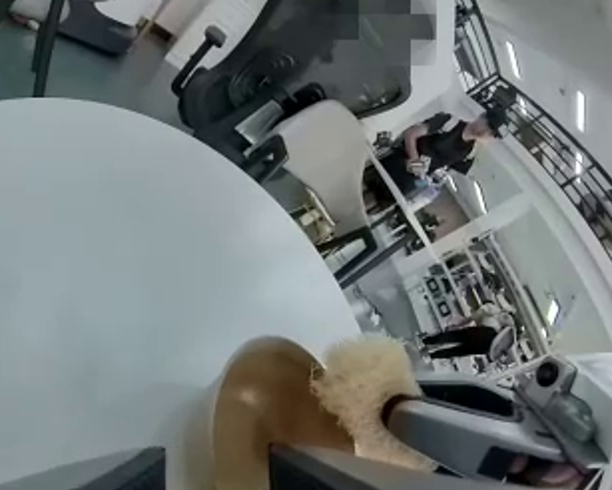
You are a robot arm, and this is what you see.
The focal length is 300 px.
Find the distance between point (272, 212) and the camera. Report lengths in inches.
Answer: Somewhere near 14.1 inches.
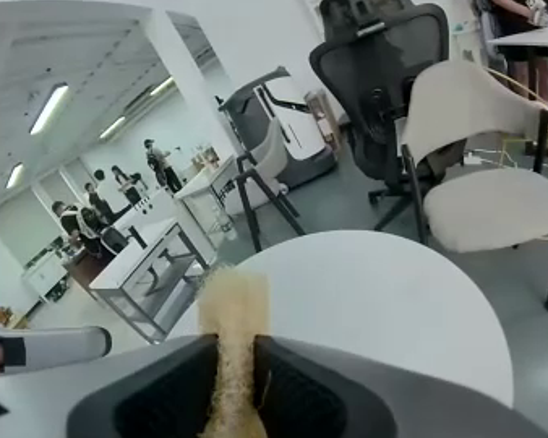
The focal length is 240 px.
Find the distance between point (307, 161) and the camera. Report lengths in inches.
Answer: Somewhere near 88.0 inches.
